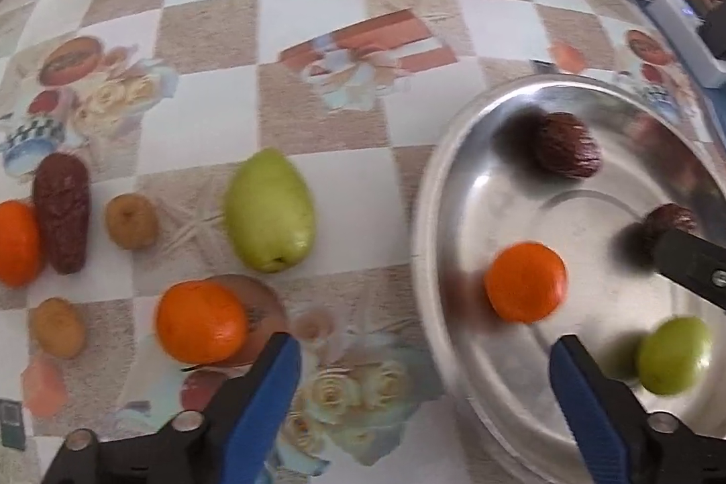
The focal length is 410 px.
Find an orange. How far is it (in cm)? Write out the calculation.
Position in the image: (527, 274)
Endpoints: (496, 312), (555, 253)
Apparent span = sqrt((555 - 496)^2 + (312 - 253)^2) = 83 px
True span ≈ 3.7 cm
Distance = focal length * true span / apparent span = 410 * 3.7 / 83 = 18.3 cm
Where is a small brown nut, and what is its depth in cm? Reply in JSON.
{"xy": [132, 225], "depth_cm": 14.3}
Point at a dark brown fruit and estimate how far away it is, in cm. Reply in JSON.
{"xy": [565, 146], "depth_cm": 20.8}
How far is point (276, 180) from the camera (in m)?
0.152
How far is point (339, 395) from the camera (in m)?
0.160
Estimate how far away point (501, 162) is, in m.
0.217
